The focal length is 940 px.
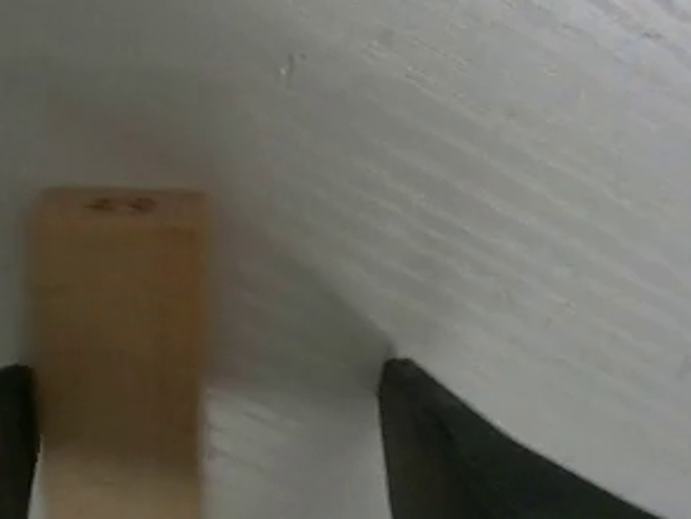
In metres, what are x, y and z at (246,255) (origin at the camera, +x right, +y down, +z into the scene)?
(-0.015, -0.001, 0.142)

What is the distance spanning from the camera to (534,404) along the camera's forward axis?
15.7 cm

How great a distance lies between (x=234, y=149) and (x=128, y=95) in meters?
0.017

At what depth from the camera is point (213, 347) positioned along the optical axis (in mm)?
148

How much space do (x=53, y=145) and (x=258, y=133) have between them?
30 mm

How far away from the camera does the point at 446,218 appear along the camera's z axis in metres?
0.143

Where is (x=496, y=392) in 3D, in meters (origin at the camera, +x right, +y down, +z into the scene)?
(0.024, 0.022, 0.156)

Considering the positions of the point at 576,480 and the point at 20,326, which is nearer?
the point at 576,480

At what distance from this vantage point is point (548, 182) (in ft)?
0.466

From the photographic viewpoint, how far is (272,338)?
0.148 metres

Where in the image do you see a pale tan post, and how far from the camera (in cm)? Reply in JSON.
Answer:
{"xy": [119, 397], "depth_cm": 13.5}

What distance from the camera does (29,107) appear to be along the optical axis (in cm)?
12.9

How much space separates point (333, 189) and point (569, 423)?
5.8cm

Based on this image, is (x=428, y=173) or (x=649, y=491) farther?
(x=649, y=491)

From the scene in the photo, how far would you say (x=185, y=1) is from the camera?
12.6 centimetres

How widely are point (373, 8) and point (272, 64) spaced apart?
1.6 cm

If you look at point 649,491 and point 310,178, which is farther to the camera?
point 649,491

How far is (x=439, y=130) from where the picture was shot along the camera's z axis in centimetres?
13.7
